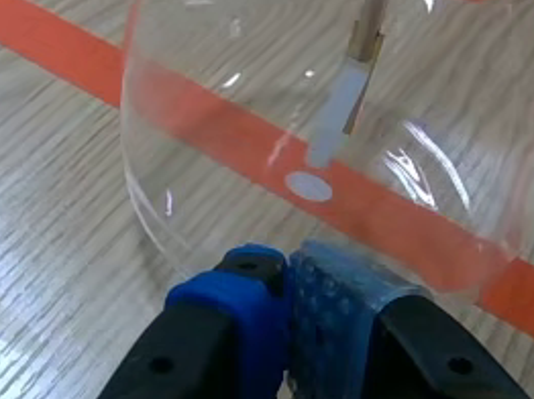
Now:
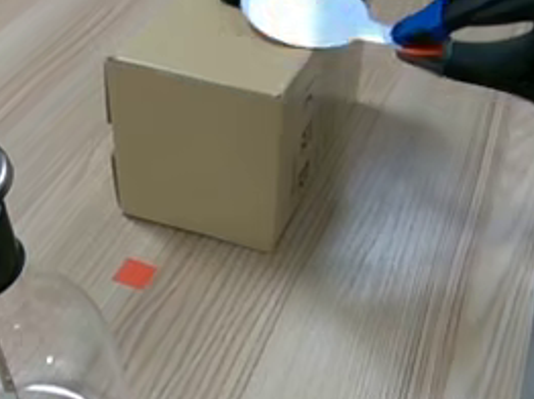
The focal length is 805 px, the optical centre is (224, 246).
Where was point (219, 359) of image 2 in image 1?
out of view
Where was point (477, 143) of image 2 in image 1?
out of view
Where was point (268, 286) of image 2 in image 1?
out of view
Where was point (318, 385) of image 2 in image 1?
out of view
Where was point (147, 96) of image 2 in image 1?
out of view
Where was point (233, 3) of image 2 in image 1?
out of view
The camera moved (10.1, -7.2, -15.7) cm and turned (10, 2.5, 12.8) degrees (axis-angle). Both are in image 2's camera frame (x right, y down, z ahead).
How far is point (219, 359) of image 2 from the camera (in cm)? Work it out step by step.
Same point in image 1: out of view, so can't triangulate
Estimated depth ≈ 39.4 cm
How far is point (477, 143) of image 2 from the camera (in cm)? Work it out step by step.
Same point in image 1: out of view, so can't triangulate
Estimated depth ≈ 52.7 cm
